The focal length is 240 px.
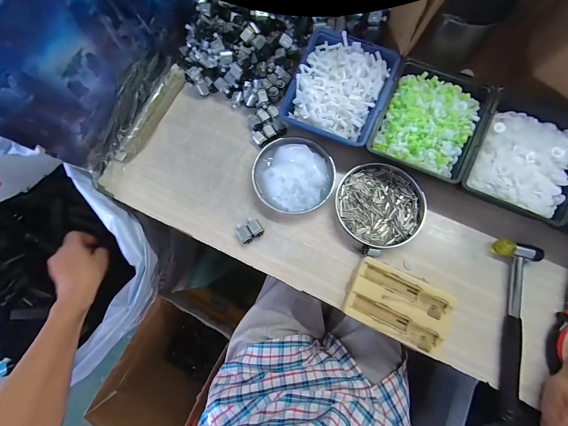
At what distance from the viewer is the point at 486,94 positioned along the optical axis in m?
0.366

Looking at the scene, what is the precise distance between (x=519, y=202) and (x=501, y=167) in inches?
2.13

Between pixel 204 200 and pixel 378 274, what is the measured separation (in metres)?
0.299

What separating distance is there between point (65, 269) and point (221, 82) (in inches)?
15.52

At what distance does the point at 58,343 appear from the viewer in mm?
308

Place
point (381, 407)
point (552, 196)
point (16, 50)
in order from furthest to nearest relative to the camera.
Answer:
point (381, 407) > point (552, 196) > point (16, 50)

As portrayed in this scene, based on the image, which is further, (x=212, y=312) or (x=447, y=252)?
(x=212, y=312)

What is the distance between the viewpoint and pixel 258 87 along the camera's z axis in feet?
1.400

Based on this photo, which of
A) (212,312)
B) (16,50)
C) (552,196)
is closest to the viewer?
(16,50)

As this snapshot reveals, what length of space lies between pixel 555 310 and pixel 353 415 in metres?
0.335

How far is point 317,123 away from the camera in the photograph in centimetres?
37.7

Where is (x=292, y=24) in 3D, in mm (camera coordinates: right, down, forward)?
(15, -351, 446)

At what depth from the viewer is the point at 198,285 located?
3.374 ft

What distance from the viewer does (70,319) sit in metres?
0.329

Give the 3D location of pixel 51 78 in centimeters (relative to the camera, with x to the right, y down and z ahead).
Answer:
(-28.4, -16.5, 29.3)

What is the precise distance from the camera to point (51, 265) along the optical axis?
38.0cm

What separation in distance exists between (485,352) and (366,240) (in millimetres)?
225

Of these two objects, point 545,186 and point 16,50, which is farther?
point 545,186

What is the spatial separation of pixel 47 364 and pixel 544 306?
2.237ft

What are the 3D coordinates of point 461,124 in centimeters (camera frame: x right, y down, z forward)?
(26.4, -13.2, 35.7)

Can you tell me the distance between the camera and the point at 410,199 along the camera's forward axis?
38.6cm

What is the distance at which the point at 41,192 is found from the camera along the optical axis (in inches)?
19.11

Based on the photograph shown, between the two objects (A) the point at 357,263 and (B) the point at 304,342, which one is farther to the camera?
(B) the point at 304,342
